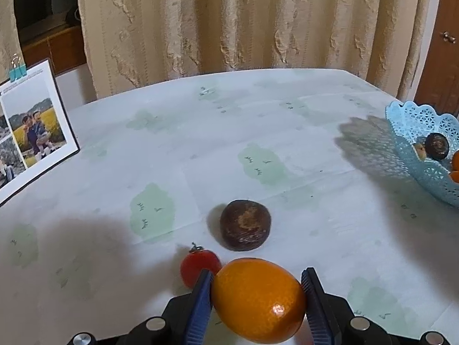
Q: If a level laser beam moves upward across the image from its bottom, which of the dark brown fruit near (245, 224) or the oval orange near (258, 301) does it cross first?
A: the oval orange
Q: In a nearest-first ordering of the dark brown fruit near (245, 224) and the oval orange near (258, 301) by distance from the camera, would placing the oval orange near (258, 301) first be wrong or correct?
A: correct
